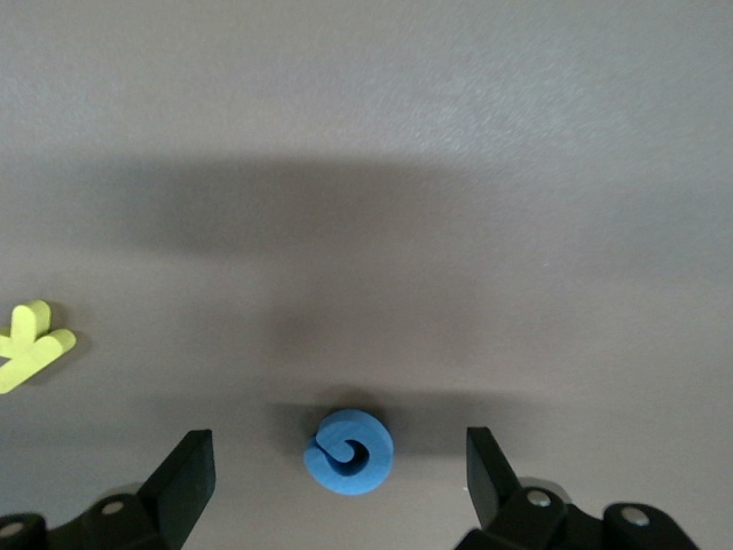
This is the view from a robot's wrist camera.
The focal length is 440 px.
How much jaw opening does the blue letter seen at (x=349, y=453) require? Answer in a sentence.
For the blue letter seen at (x=349, y=453), the width is 3.0 centimetres.
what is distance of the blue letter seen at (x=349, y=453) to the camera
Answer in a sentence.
The depth of the blue letter seen at (x=349, y=453) is 16.2 centimetres.
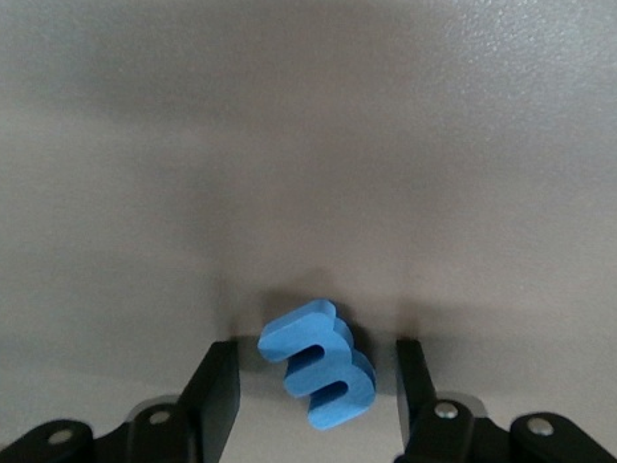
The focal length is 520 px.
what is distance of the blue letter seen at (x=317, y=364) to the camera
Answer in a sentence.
The depth of the blue letter seen at (x=317, y=364) is 14.6 centimetres.
